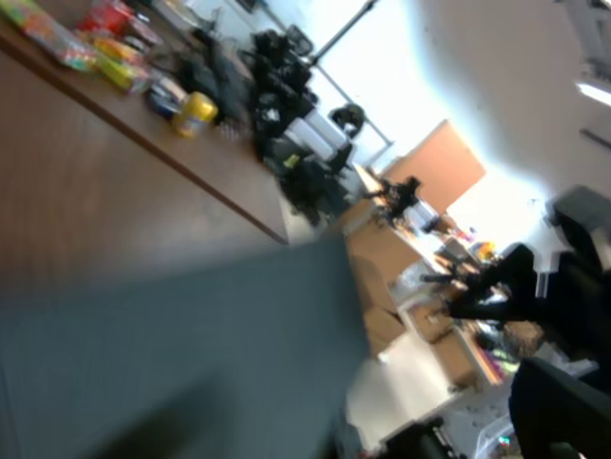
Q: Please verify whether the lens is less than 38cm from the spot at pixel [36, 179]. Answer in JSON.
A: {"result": false}
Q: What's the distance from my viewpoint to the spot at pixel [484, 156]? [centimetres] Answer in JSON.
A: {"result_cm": 428.6}
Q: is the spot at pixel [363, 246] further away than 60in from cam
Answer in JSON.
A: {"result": true}
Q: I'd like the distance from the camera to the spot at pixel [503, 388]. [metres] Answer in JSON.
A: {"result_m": 0.480}
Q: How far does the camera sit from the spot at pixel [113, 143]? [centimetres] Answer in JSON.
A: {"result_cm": 71.8}
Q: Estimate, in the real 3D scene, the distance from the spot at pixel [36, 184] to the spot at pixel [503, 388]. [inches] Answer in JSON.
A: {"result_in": 24.2}
